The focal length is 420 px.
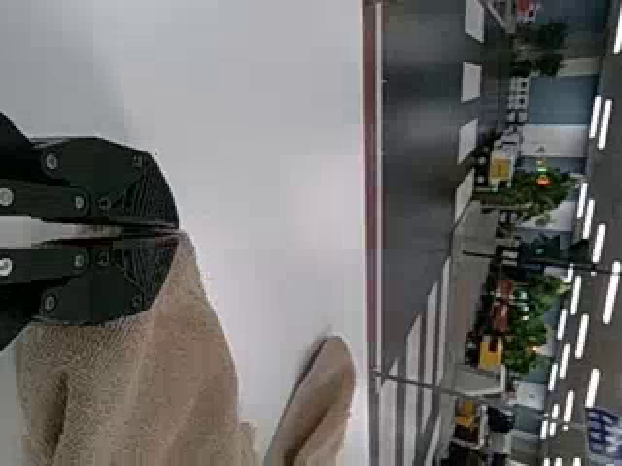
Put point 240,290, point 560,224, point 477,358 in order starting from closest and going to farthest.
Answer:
point 240,290, point 477,358, point 560,224

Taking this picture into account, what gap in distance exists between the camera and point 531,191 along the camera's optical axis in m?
8.304

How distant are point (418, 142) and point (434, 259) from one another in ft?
6.034

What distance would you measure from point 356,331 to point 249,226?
1.057 feet

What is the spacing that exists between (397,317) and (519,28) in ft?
39.774

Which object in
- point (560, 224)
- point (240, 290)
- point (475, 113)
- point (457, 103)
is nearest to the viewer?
point (240, 290)

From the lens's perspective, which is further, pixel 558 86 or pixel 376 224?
pixel 558 86

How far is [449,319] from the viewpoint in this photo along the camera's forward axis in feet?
22.812

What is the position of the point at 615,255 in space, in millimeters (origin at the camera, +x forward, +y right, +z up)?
(7726, 5711, -421)

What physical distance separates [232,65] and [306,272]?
0.238 m

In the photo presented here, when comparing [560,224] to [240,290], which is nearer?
[240,290]

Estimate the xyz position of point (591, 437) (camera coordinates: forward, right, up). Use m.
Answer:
(2.712, 1.849, -1.352)

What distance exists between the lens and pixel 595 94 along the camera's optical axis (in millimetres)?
12076

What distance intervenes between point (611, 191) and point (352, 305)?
1032.6 cm

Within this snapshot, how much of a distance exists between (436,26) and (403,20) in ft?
3.884

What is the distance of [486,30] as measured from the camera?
7.670 metres

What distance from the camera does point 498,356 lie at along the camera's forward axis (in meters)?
8.470

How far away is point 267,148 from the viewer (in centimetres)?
40.1

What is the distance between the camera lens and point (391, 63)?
3213mm

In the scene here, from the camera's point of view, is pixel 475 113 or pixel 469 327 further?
pixel 469 327

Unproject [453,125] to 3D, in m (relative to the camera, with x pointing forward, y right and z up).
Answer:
(5.759, 1.973, 1.490)

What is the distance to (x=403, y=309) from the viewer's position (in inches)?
168.79

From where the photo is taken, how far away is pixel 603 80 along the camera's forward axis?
1140.8 centimetres
